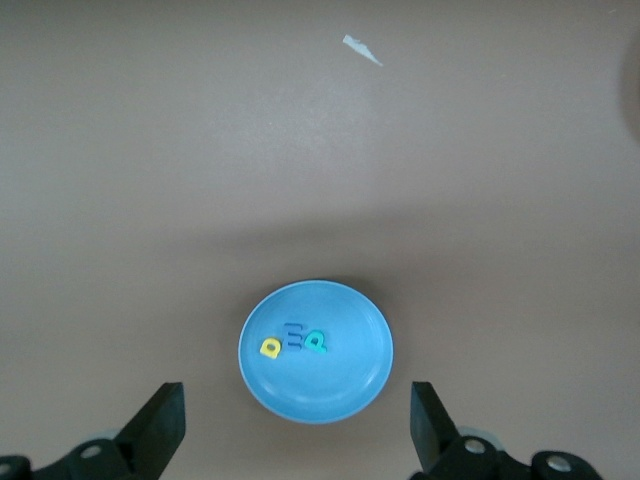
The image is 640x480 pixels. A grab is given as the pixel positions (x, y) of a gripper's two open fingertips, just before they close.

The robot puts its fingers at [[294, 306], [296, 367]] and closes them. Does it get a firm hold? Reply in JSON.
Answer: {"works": true}

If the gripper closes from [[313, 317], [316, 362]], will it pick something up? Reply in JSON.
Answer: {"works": true}

